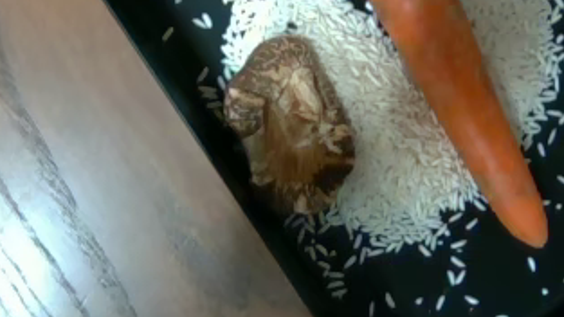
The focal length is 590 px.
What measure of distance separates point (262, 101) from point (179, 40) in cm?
4.4

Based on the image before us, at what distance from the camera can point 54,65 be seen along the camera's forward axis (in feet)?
0.730

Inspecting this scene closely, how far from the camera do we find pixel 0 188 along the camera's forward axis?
8.77 inches

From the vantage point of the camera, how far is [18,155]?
0.223 meters

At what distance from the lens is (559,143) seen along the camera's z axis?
9.77 inches

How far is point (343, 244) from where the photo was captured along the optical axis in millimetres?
238

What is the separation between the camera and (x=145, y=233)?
0.231 meters

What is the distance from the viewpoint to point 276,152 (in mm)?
214

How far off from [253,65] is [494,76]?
104mm

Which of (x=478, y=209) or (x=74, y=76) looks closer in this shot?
(x=74, y=76)

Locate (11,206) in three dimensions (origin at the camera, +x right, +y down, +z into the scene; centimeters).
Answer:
(-10.3, 1.8, 22.4)

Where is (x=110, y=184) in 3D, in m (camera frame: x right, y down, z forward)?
(-0.067, 0.010, 0.228)

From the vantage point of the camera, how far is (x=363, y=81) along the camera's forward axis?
0.232 m

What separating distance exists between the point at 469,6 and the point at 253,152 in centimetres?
10.8

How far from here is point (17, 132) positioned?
0.729ft

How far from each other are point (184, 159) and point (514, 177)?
128mm

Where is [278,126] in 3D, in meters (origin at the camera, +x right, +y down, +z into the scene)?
(-0.001, -0.011, 0.211)

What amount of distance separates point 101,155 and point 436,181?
13.4 cm
